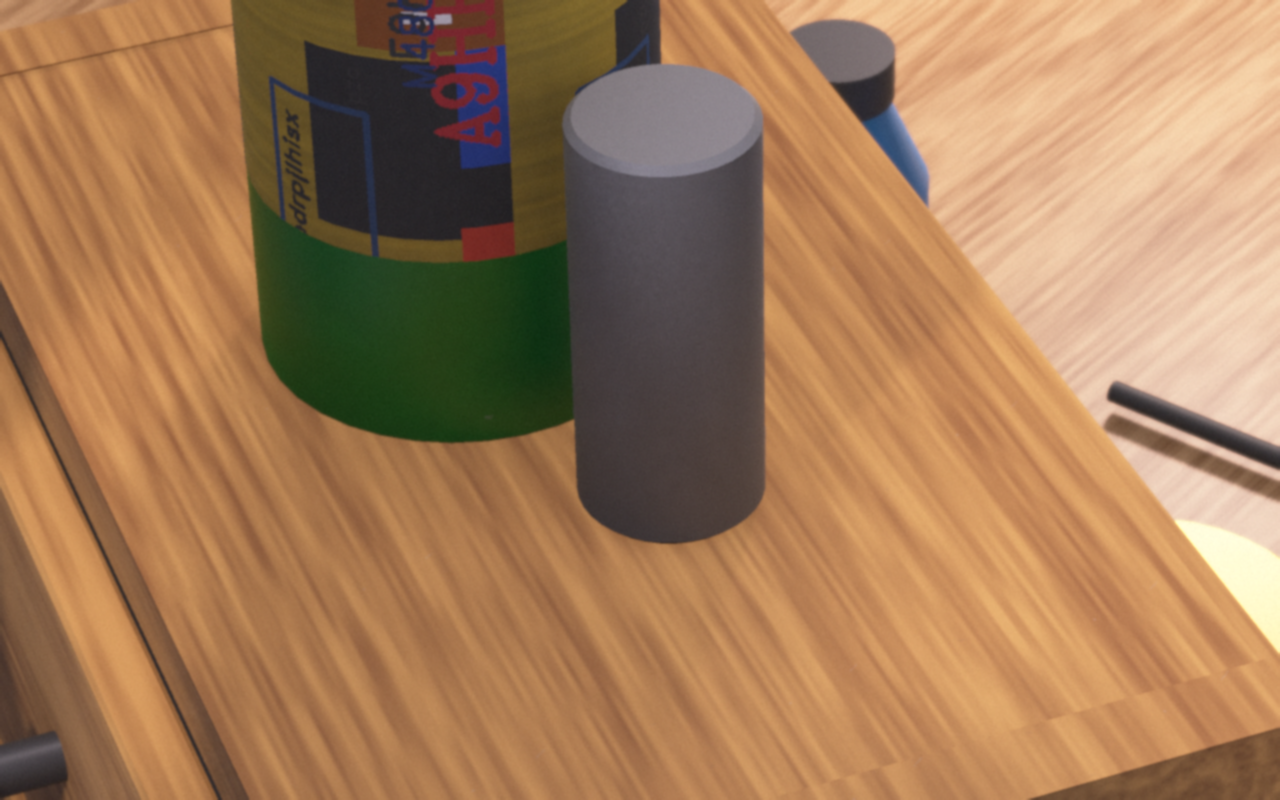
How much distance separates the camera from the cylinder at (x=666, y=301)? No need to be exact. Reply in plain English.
Maybe 29 inches.
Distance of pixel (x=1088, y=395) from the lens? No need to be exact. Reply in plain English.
Roughly 48 inches from the viewpoint.
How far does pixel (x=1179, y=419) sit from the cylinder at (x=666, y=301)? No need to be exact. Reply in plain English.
It comes to 19 inches.
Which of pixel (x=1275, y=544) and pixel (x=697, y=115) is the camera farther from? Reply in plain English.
That's pixel (x=1275, y=544).
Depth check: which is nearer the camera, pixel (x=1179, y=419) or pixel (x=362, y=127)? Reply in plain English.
Pixel (x=362, y=127) is in front.
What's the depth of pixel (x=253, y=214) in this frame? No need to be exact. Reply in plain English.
32 inches from the camera.
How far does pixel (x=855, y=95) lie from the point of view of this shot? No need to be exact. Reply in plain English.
Pixel (x=855, y=95) sits about 44 inches away.
